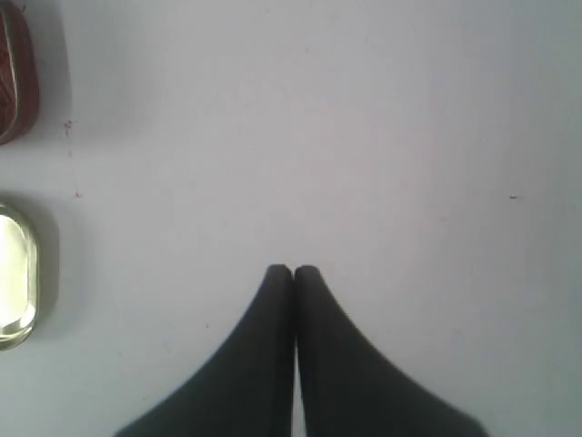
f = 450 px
If I'm looking through this camera, how far away is the spot at pixel <151, 255>? Answer in a sentence. The distance between the lens and the spot at pixel <151, 255> is 254 mm.
How far is the spot at pixel <546, 340> from where the picture was taken? Answer in a sentence. The z-distance from the camera to the spot at pixel <546, 340> is 281 mm.
how far is the spot at pixel <554, 280> from the spot at pixel <504, 26> in real life
Answer in a sentence. The actual distance between the spot at pixel <504, 26> and the spot at pixel <554, 280> is close to 154 mm.
Could you estimate how far the spot at pixel <43, 122> is from the camera? Answer in a sentence. The camera is separated from the spot at pixel <43, 122> by 238 mm.
Range to the spot at pixel <366, 378>? Answer in a sentence. The spot at pixel <366, 378> sits 70 mm from the camera.
I want to know how far the spot at pixel <43, 122> is from the spot at pixel <546, 340>. Answer in a sentence. The estimated distance from the spot at pixel <546, 340> to the spot at pixel <43, 122> is 319 mm.
Would you say the spot at pixel <340, 29> sits under 560 mm away from the camera? yes
